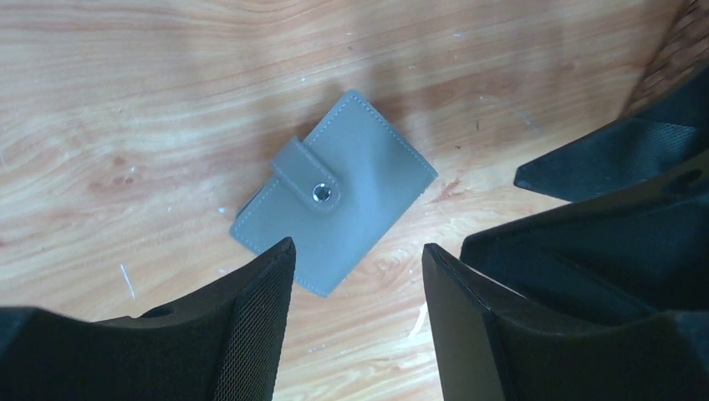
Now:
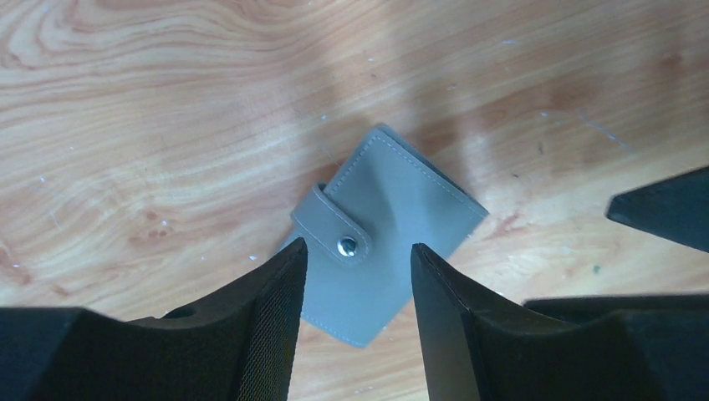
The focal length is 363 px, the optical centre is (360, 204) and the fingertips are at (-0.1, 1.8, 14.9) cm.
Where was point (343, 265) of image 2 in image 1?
[316, 211]
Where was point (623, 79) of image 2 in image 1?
[537, 77]
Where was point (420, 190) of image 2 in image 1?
[387, 149]
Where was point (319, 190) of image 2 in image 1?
[299, 141]
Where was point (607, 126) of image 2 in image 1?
[525, 113]
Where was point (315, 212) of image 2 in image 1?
[294, 160]
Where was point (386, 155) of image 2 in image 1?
[360, 115]
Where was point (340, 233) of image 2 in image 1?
[315, 180]
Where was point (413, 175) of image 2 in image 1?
[382, 134]
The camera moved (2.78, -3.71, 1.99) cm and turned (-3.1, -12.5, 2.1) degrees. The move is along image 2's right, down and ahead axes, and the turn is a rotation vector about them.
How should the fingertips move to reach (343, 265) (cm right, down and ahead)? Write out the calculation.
In image 1: (316, 211)
Lens distortion: small
Corrected for the turn = (316, 211) rotated by (3.1, 12.5, -2.1) degrees = (395, 191)
Disparity in y = 191 - 265 = -74 px
Pixels from centre = 191 - 204 = -13 px
Depth = (focal length × move down - pixels from centre × move ahead) / disparity = (363 × (-3.71) - (-13) × 1.99) / (-74) = (-1346.73 - (-25.87)) / (-74) = -1320.86 / (-74) = 17.8 cm
Right of the camera = (x - centre x) × depth / focal length = (343 - 360) × 17.8 / 363 = -0.8 cm
Down from the camera = (y - centre y) × depth / focal length = (265 - 204) × 17.8 / 363 = 3.0 cm
From the fingertips = (right, down, depth) - fingertips = (-0.8, 3.0, 17.8) - (-0.1, 1.8, 14.9) = (-0.7, 1.2, 2.9) cm
Would closing now pinch that exact spot? no
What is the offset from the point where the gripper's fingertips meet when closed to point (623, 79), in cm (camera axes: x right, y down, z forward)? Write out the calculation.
In image 1: (537, 77)
Lens distortion: small
Corrected for the turn = (537, 77) rotated by (3.1, 12.5, -2.1) degrees = (648, 24)
Disparity in y = 24 - 79 = -55 px
Pixels from centre = 24 - 204 = -180 px
Depth = (focal length × move down - pixels from centre × move ahead) / disparity = (363 × (-3.71) - (-180) × 1.99) / (-55) = (-1346.73 - (-358.2)) / (-55) = -988.53 / (-55) = 18.0 cm
Right of the camera ≈ 13.2 cm
Down from the camera ≈ -6.3 cm
From the fingertips = (right, down, depth) - fingertips = (13.2, -6.3, 18.0) - (-0.1, 1.8, 14.9) = (13.3, -8.1, 3.1) cm
Would closing now pinch that exact spot? no
